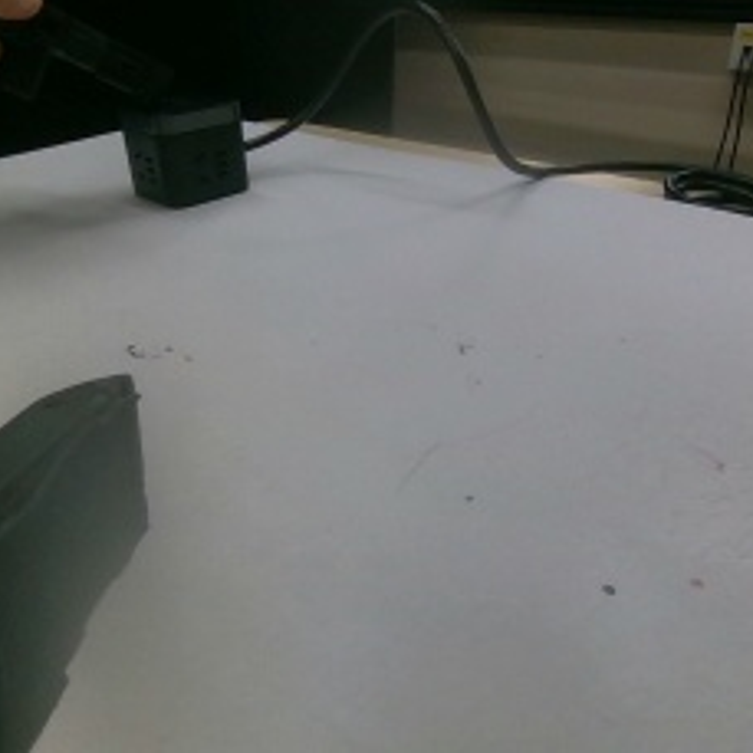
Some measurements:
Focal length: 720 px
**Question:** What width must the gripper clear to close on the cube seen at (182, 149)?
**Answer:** Side to side, the width of the cube seen at (182, 149) is about 7.1 cm.

